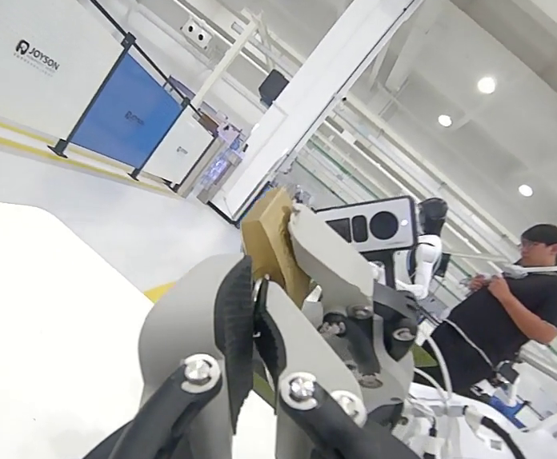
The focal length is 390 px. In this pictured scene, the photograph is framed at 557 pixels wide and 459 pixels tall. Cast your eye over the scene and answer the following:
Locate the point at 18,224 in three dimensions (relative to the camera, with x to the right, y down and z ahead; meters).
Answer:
(-0.379, -0.010, 0.542)

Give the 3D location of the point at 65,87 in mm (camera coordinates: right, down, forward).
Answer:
(-1601, -1067, 2950)

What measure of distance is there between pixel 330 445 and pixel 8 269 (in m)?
0.498

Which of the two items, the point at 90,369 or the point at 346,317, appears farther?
the point at 90,369

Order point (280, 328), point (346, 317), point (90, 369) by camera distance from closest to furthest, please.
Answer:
point (280, 328), point (346, 317), point (90, 369)

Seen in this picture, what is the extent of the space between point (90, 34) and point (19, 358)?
10.208 ft

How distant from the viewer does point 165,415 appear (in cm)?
7.2

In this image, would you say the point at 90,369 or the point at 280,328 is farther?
the point at 90,369

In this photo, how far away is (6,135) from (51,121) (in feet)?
1.542

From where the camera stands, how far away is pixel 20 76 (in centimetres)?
255.5

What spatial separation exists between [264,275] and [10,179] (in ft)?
8.240

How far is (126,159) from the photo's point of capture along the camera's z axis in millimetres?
4290

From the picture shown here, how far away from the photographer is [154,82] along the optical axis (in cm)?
381.4

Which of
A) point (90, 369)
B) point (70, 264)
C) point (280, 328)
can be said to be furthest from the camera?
point (70, 264)

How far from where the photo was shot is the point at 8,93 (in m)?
2.559

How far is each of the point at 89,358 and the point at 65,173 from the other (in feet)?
9.489

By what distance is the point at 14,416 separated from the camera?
0.275 meters

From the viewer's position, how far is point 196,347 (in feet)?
0.291

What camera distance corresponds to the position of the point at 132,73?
3.478m

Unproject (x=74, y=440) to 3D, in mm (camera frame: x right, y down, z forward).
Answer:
(-176, 179, 295)

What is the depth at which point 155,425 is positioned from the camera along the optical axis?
70mm

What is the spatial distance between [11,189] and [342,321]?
240.2 cm

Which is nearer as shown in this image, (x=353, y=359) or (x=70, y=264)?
(x=353, y=359)
